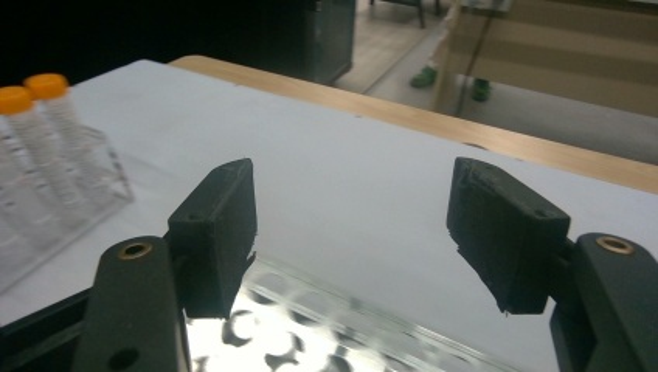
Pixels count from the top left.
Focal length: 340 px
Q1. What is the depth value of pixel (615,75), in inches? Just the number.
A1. 46.8

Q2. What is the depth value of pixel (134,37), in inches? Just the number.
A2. 39.9

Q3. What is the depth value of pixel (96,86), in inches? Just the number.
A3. 19.2

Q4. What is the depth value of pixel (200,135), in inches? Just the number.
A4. 15.8

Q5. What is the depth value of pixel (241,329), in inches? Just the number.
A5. 8.9

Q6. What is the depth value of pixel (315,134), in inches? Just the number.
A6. 16.2

